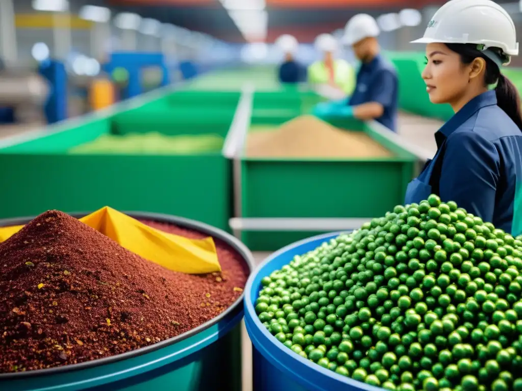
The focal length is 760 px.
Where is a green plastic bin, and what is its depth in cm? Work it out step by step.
Pixel: (320, 188)
Edges: (242, 205), (414, 168)
Size in pixels = sqrt((414 - 242)^2 + (205 - 168)^2) = 176 px
True size ≈ 95.3 cm
Distance = focal length * true size / size in pixels = 760 * 95.3 / 176 = 411.5 cm
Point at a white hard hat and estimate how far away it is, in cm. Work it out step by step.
Pixel: (360, 28)
Edges: (342, 39), (376, 21)
Size in pixels = sqrt((376 - 342)^2 + (39 - 21)^2) = 38 px
True size ≈ 25.2 cm
Distance = focal length * true size / size in pixels = 760 * 25.2 / 38 = 504.0 cm
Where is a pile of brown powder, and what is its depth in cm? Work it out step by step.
Pixel: (312, 141)
Edges: (246, 139), (391, 154)
Size in pixels = sqrt((391 - 246)^2 + (154 - 139)^2) = 146 px
True size ≈ 88.4 cm
Distance = focal length * true size / size in pixels = 760 * 88.4 / 146 = 460.2 cm
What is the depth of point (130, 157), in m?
4.100
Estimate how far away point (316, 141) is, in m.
4.563
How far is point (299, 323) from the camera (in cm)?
297.7
